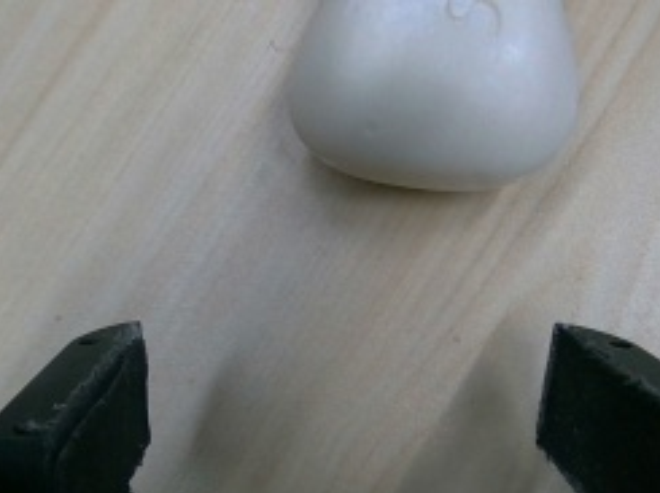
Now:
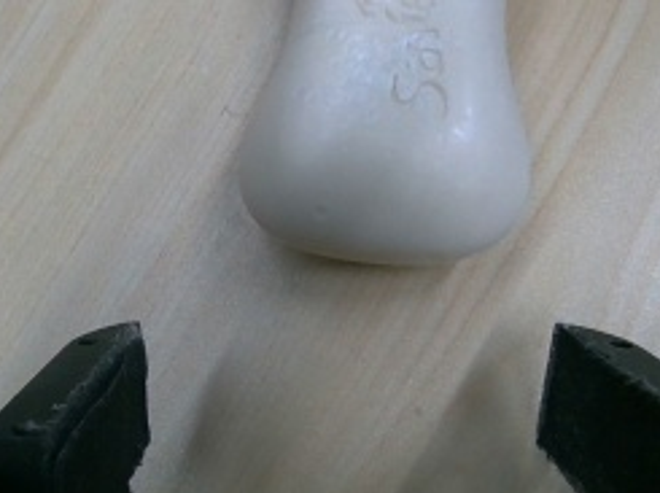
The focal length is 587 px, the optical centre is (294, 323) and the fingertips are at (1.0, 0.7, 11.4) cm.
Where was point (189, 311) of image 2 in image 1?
[229, 240]
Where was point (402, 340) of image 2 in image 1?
[440, 272]
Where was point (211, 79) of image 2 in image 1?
[258, 15]
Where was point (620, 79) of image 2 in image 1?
out of view
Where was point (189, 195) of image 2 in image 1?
[235, 126]
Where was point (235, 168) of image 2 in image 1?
[281, 100]
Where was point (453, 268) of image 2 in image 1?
[497, 197]
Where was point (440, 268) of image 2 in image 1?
[484, 195]
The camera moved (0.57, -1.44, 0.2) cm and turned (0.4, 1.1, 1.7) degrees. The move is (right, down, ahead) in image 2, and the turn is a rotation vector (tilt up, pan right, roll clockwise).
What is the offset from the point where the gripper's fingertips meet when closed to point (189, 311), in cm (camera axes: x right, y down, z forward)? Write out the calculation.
Match in image 1: (229, 240)
Lens distortion: small
With the camera's turn undone = (229, 240) rotated by (-0.4, -1.1, -1.7) degrees = (215, 246)
Parallax in y = 246 - 311 = -65 px
Pixels from centre = 246 - 323 = -77 px
Depth = (focal length · move down - pixels from centre · move ahead) / parallax = (587 · (-1.44) - (-77) · 0.2) / (-65) = (-845.28 - (-15.4)) / (-65) = -829.88 / (-65) = 12.8 cm
Right of the camera = (x - centre x) · depth / focal length = (189 - 294) · 12.8 / 587 = -2.3 cm
Down from the camera = (y - centre y) · depth / focal length = (311 - 323) · 12.8 / 587 = -0.3 cm
Offset = (right, down, depth) - fingertips = (-2.3, -0.3, 12.8) - (1.0, 0.7, 11.4) = (-3.3, -1.0, 1.4) cm
Would the fingertips close on that exact spot? no
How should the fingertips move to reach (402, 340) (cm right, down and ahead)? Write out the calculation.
Match in image 1: (440, 272)
Lens distortion: small
With the camera's turn undone = (440, 272) rotated by (-0.4, -1.1, -1.7) degrees = (427, 272)
Parallax in y = 272 - 340 = -68 px
Pixels from centre = 272 - 323 = -51 px
Depth = (focal length · move down - pixels from centre · move ahead) / parallax = (587 · (-1.44) - (-51) · 0.2) / (-68) = (-845.28 - (-10.2)) / (-68) = -835.08 / (-68) = 12.3 cm
Right of the camera = (x - centre x) · depth / focal length = (402 - 294) · 12.3 / 587 = 2.3 cm
Down from the camera = (y - centre y) · depth / focal length = (340 - 323) · 12.3 / 587 = 0.4 cm
Offset = (right, down, depth) - fingertips = (2.3, 0.4, 12.3) - (1.0, 0.7, 11.4) = (1.3, -0.3, 0.9) cm
Would the fingertips close on that exact spot? maybe
